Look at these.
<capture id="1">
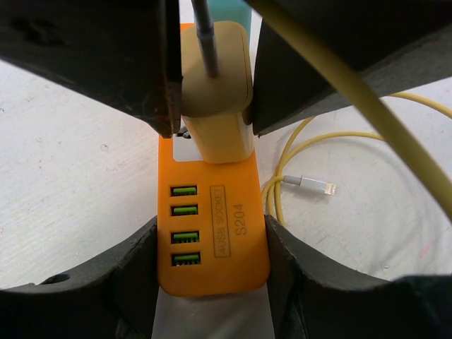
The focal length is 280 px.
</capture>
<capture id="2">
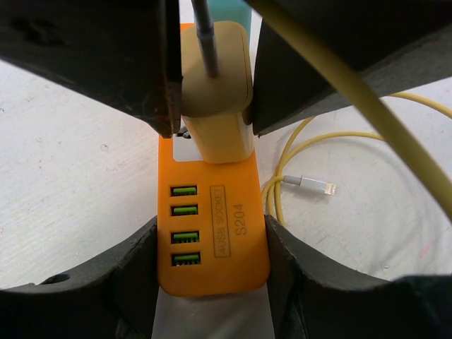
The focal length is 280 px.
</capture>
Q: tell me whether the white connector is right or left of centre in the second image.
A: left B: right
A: B
